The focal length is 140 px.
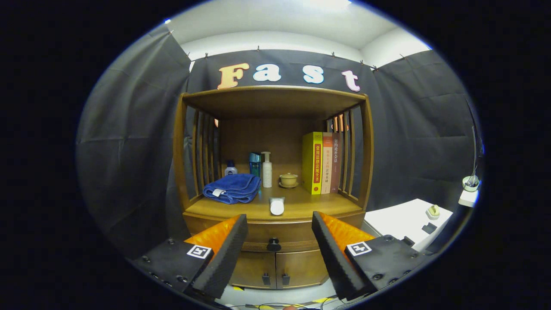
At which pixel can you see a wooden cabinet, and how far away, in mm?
(310,208), 396 mm

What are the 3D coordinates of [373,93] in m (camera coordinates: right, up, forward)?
(0.681, 0.562, 0.740)

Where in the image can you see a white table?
(407, 219)

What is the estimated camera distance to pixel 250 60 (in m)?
0.69

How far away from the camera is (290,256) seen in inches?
13.17

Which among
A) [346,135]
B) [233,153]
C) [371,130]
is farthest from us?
[233,153]

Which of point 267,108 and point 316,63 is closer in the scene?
point 267,108

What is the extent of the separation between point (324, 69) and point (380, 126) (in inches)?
22.90

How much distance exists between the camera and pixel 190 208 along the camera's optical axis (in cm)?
35.1

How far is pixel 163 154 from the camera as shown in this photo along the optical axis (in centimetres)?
69.0

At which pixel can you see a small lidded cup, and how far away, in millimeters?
(288, 179), 602 millimeters

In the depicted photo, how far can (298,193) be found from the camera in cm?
54.9

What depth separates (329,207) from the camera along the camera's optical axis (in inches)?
15.33

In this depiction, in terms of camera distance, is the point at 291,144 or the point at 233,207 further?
the point at 291,144

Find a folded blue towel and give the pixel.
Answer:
[232,187]

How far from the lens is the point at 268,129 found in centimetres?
65.7

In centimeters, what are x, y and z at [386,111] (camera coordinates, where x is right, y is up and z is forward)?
(78.9, 41.7, 75.3)

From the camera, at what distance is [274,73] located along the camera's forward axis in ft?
2.32

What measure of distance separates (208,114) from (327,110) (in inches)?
18.96

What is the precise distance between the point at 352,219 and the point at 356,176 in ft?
1.65

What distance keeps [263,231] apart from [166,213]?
0.77 m
